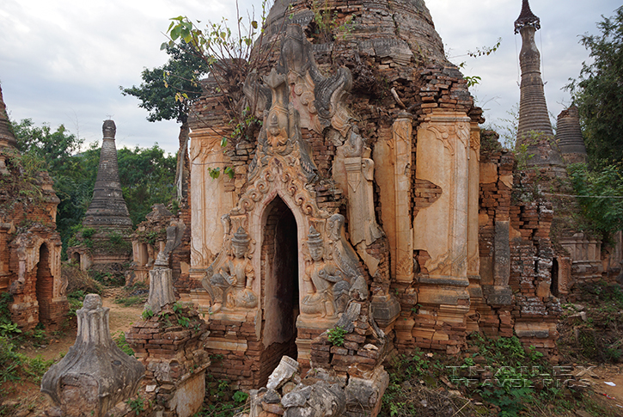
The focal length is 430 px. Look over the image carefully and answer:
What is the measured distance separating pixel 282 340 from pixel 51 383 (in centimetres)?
385

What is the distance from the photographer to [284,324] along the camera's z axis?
25.7 ft

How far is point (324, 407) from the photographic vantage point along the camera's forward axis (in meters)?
4.59

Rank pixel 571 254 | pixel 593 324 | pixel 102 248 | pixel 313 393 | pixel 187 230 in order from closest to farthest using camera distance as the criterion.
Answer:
pixel 313 393, pixel 187 230, pixel 593 324, pixel 571 254, pixel 102 248

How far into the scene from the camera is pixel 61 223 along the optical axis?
28.1 metres

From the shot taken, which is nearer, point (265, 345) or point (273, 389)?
point (273, 389)

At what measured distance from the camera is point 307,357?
21.7 feet

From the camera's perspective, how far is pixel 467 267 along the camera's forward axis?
808cm

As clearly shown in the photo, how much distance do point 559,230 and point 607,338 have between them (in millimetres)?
5814

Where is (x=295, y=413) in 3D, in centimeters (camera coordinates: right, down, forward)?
(-16, 206, 437)

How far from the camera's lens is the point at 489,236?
328 inches

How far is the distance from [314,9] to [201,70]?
839 inches

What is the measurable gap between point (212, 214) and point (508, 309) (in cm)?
601

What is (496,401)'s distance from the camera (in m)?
6.41

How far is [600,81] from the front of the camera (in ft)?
60.1

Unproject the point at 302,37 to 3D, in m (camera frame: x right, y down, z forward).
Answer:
(-0.16, -2.94, 7.46)

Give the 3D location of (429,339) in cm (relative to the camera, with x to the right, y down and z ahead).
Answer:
(198, 220, 732)

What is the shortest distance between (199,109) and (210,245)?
9.19ft

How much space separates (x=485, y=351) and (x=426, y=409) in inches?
82.9

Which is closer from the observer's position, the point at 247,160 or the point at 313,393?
the point at 313,393

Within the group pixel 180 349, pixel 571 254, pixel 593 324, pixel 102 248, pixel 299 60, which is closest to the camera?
pixel 180 349

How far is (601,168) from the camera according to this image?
19.2 metres

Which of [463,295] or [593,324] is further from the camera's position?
[593,324]
